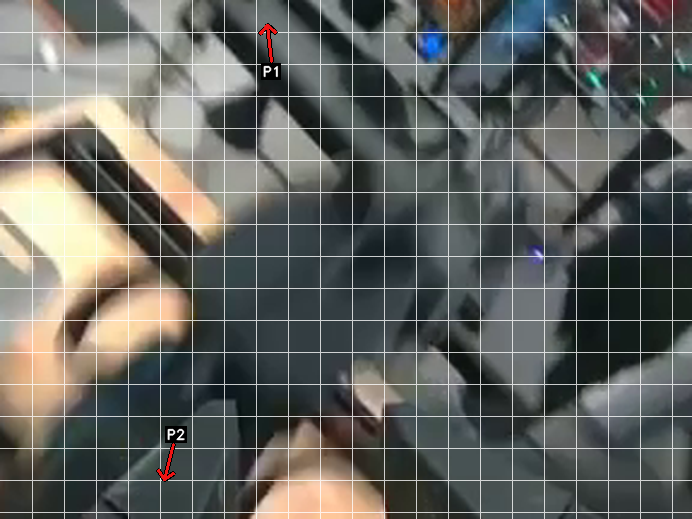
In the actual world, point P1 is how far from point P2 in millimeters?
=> 1138
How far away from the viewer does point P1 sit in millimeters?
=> 1150
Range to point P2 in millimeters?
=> 77
